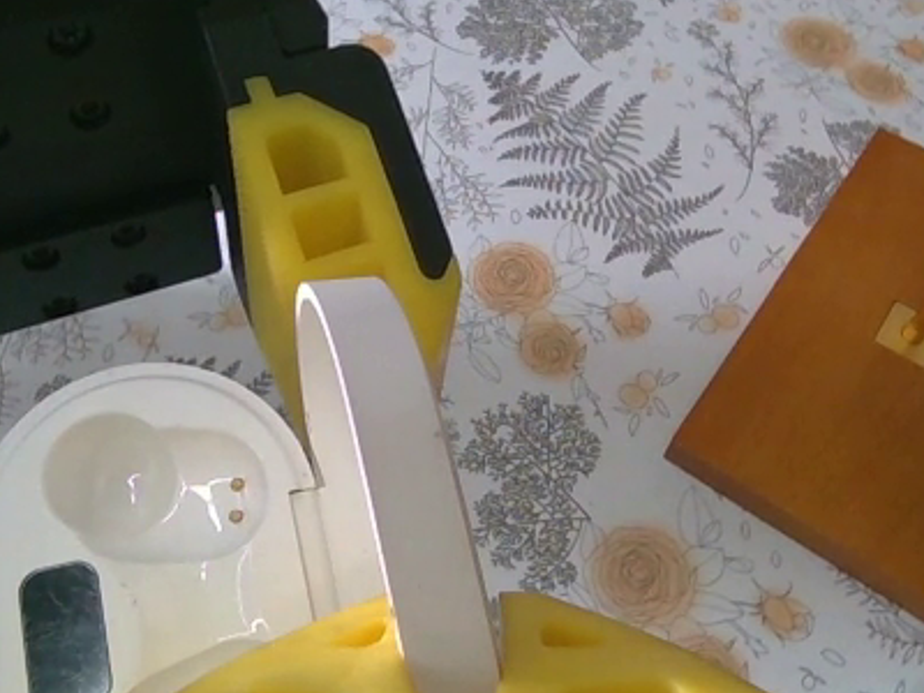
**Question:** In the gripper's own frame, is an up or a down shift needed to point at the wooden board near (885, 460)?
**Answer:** down

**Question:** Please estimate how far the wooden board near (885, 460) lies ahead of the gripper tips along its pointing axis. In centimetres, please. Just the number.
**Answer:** 22.6

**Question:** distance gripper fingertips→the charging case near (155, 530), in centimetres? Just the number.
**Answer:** 3.8

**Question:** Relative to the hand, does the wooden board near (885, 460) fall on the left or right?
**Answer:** right

